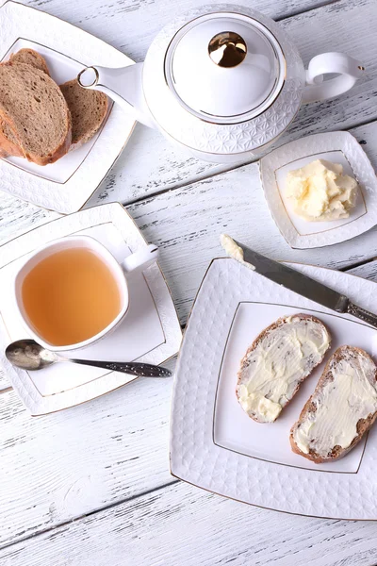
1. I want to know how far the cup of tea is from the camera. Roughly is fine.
~77 cm.
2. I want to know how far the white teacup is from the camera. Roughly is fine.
~76 cm.
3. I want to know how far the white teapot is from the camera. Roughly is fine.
~68 cm.
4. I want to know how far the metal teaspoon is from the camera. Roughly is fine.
~77 cm.
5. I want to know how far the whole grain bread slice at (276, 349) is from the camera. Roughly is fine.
~78 cm.
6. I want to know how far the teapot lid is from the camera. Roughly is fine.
~67 cm.
